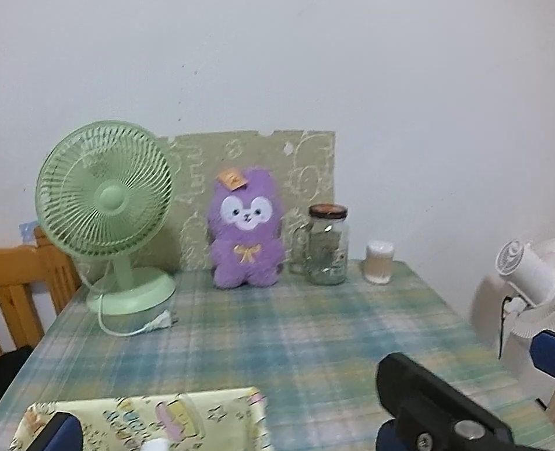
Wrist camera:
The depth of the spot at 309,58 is 66.9 cm.
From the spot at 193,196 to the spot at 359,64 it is 44.3 cm.
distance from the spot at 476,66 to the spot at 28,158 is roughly 101.7 cm
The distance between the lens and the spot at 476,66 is 71.3 cm.
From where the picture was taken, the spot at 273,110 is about 68.9 cm away.
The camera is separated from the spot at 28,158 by 61.6 cm.
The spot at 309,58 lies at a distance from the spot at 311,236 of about 35.9 cm.
